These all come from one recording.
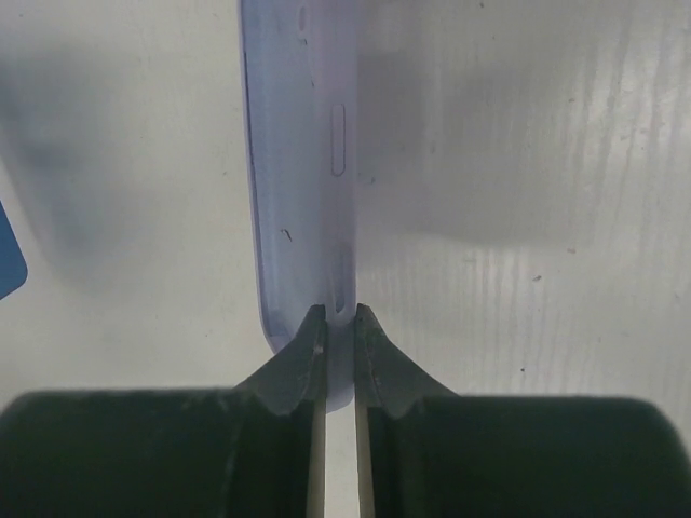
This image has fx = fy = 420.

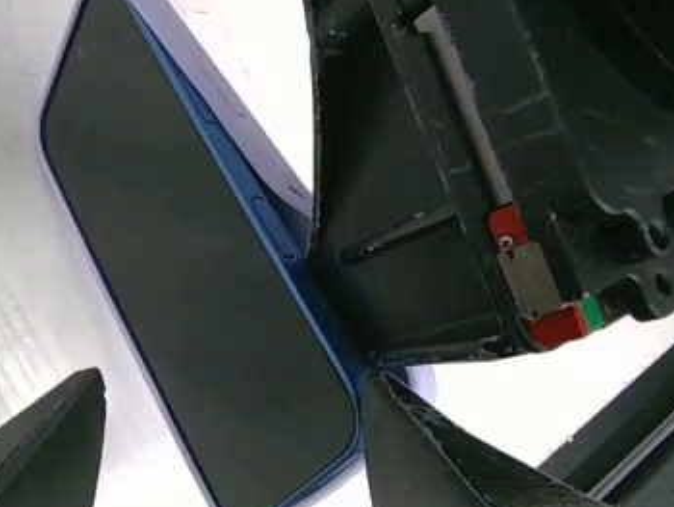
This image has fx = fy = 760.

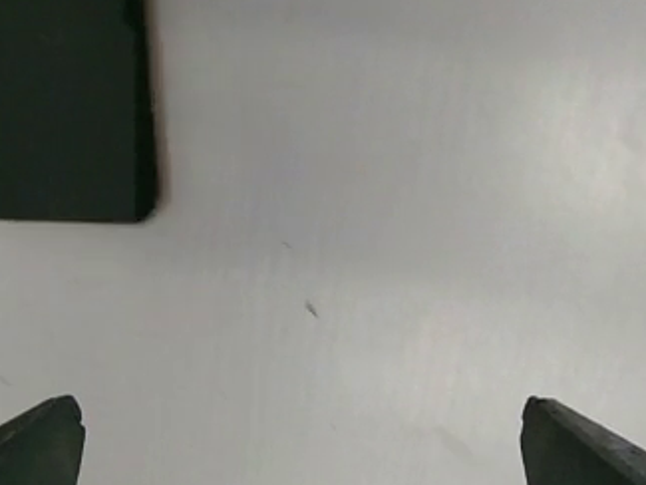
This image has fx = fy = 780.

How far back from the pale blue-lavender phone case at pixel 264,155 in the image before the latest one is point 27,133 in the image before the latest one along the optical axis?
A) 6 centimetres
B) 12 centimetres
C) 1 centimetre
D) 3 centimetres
A)
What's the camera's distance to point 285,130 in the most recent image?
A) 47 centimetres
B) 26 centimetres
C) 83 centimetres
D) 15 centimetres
B)
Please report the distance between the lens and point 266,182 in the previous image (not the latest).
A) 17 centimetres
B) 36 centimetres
A)
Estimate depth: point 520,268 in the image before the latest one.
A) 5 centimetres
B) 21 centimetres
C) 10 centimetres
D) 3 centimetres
C)
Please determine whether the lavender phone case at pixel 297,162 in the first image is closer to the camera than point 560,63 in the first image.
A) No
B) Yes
A)
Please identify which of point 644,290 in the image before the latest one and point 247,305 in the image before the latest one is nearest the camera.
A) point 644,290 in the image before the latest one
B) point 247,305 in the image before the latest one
A)
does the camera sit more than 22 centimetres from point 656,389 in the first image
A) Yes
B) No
B)
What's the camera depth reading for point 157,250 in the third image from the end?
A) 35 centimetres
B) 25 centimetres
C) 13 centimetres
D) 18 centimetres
B)
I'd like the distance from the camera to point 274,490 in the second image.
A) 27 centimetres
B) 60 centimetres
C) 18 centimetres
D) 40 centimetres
C)
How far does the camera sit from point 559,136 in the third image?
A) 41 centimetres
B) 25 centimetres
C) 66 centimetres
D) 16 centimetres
B)
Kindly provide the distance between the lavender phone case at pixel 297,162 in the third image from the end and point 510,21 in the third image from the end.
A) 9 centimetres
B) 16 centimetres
A)
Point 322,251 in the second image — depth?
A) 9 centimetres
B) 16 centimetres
B)
